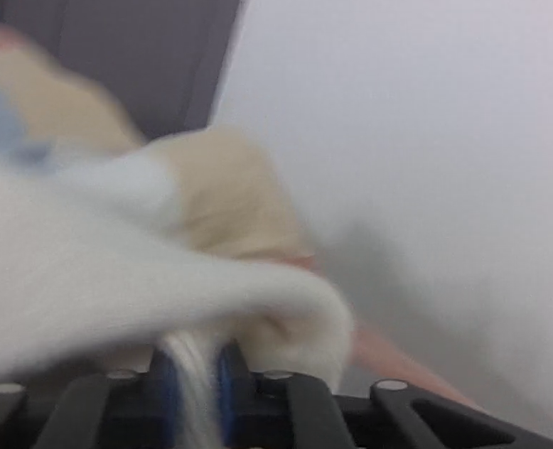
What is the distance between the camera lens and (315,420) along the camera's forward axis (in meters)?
0.081

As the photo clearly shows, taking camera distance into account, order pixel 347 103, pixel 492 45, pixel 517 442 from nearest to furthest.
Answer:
pixel 517 442 → pixel 492 45 → pixel 347 103

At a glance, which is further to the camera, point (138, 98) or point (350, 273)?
point (138, 98)

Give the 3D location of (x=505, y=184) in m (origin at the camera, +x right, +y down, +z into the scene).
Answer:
(0.274, -0.047, 0.590)

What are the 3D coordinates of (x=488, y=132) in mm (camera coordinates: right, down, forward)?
(256, -107, 591)

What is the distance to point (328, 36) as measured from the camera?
2.278 ft

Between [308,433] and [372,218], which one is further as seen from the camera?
[372,218]

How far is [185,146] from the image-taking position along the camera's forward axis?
0.281m

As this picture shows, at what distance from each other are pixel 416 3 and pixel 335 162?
24.4 centimetres

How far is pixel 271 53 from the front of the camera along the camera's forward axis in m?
0.757

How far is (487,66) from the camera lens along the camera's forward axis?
0.576 m

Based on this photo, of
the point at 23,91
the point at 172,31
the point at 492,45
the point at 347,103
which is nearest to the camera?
the point at 23,91

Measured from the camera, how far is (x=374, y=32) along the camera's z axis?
65.4cm

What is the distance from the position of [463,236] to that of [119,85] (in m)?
0.708

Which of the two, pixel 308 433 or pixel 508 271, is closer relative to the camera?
pixel 308 433

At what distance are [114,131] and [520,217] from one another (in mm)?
464

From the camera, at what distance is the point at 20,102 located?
1.179 feet

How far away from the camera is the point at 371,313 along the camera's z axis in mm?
734

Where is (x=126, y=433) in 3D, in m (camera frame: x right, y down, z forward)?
(-0.025, 0.036, 0.084)

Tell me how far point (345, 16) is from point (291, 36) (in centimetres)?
9.2

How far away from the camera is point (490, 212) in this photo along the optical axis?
0.607 meters

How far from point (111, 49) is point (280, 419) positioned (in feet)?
3.391

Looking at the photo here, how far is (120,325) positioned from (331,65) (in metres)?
0.648
